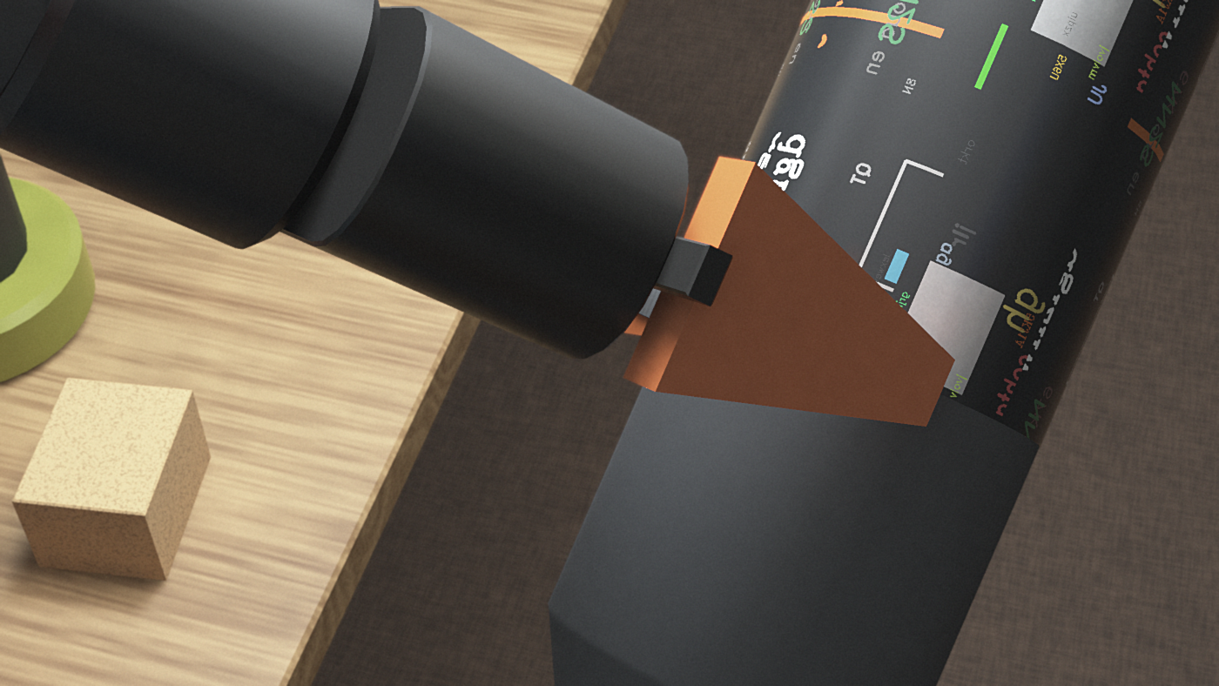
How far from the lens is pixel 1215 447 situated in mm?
1755

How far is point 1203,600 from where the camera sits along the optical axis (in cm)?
163.5

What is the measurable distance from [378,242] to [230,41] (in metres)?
0.043

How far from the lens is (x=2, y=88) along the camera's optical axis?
306 mm

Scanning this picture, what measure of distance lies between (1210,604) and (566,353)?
1434mm

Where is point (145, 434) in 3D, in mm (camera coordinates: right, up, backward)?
(-181, -36, -692)

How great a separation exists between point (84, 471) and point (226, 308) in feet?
0.453

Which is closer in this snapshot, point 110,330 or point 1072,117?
point 1072,117

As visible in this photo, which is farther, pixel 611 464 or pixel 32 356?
pixel 32 356

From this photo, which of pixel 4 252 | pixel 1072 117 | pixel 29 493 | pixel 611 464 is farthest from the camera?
pixel 4 252

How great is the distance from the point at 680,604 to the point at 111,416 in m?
0.394

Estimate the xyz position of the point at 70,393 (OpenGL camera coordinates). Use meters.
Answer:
(-0.215, -0.020, -0.707)

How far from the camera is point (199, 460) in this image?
2.383 feet

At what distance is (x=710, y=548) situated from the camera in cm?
36.7

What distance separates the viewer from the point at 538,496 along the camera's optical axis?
1.717 meters

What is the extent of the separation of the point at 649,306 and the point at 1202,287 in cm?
159.9

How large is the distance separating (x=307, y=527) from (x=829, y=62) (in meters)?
0.399

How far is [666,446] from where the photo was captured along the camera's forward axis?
38.0cm

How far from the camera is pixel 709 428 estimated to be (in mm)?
374

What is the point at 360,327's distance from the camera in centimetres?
79.1

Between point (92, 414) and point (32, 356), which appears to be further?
point (32, 356)

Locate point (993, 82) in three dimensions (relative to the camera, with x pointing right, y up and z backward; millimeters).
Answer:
(79, 54, -365)

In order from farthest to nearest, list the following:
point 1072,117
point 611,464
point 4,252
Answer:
1. point 4,252
2. point 611,464
3. point 1072,117
